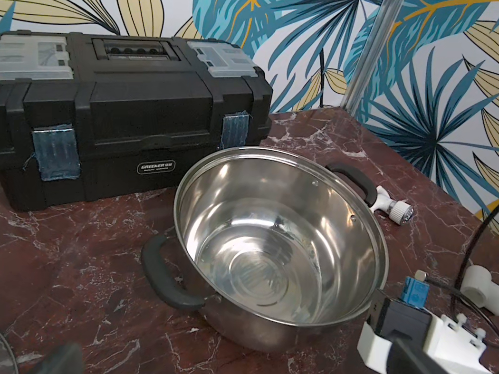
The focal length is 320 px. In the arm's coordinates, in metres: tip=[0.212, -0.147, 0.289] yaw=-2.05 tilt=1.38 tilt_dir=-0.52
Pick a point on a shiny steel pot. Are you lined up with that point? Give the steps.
Shiny steel pot: at (280, 236)
Spot straight below the gripper: below the picture
Error right in the picture ≈ 0.136 m
Error up in the picture ≈ 0.296 m
Picture right, in the arm's axes = (cos(yaw), sin(yaw)) = (cos(-2.05), sin(-2.05)) = (-0.461, -0.887)
Picture up, in the arm's axes = (-sin(yaw), cos(yaw)) = (0.887, -0.461)
Move = error right × picture right + error up × picture up = 0.136 × (-0.461, -0.887) + 0.296 × (0.887, -0.461) = (0.200, -0.257) m
Target = tip + move = (0.212, -0.147) + (0.200, -0.257) = (0.412, -0.404) m
Length of the move = √(0.200² + (-0.257)²) = 0.326 m
Lined up (within 0.02 m)? 0.326 ≥ 0.02, so no
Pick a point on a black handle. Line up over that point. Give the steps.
Black handle: at (169, 292)
Spot straight below the gripper: below the picture
Error right in the picture ≈ -0.022 m
Error up in the picture ≈ 0.117 m
Picture right, in the arm's axes = (cos(yaw), sin(yaw)) = (cos(-2.05), sin(-2.05)) = (-0.461, -0.887)
Picture up, in the arm's axes = (-sin(yaw), cos(yaw)) = (0.887, -0.461)
Move = error right × picture right + error up × picture up = -0.022 × (-0.461, -0.887) + 0.117 × (0.887, -0.461) = (0.114, -0.034) m
Target = tip + move = (0.212, -0.147) + (0.114, -0.034) = (0.326, -0.181) m
Length of the move = √(0.114² + (-0.034)²) = 0.119 m
Lined up before moving (within 0.02 m)? 0.119 ≥ 0.02, so no
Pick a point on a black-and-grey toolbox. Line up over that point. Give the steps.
Black-and-grey toolbox: at (99, 113)
Spot straight below the gripper: below the picture
Error right in the picture ≈ -0.147 m
Error up in the picture ≈ 0.322 m
Picture right, in the arm's axes = (cos(yaw), sin(yaw)) = (cos(-2.05), sin(-2.05)) = (-0.461, -0.887)
Picture up, in the arm's axes = (-sin(yaw), cos(yaw)) = (0.887, -0.461)
Move = error right × picture right + error up × picture up = -0.147 × (-0.461, -0.887) + 0.322 × (0.887, -0.461) = (0.353, -0.018) m
Target = tip + move = (0.212, -0.147) + (0.353, -0.018) = (0.565, -0.165) m
Length of the move = √(0.353² + (-0.018)²) = 0.353 m
Lined up before moving (within 0.02 m)? 0.353 ≥ 0.02, so no
